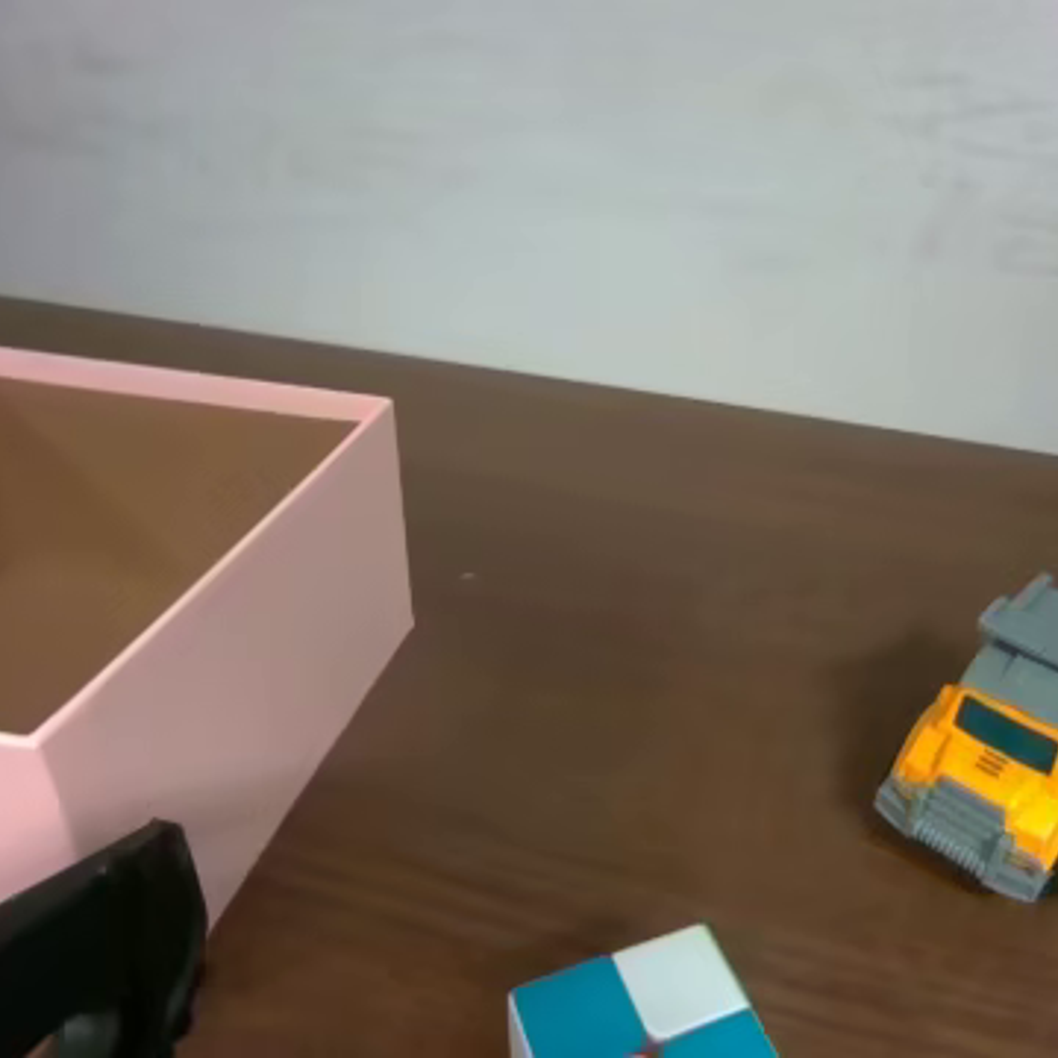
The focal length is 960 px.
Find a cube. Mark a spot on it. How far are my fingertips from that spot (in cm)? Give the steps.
Where the fingertips would meet: at (659, 875), depth: about 9.5 cm
Cube: at (648, 1000), depth: about 21.1 cm
Ahead = object depth - fingertip depth = 21.1 - 9.5 = 11.6 cm
Right of the fingertips: about -0.3 cm
Down from the fingertips: about 7.1 cm
Total distance = sqrt(ahead^2 + right^2 + down^2) = sqrt(11.6^2 + (-0.3)^2 + 7.1^2) = 13.6 cm
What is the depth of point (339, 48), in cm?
58.1
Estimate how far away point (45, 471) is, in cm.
39.5
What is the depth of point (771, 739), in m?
0.36
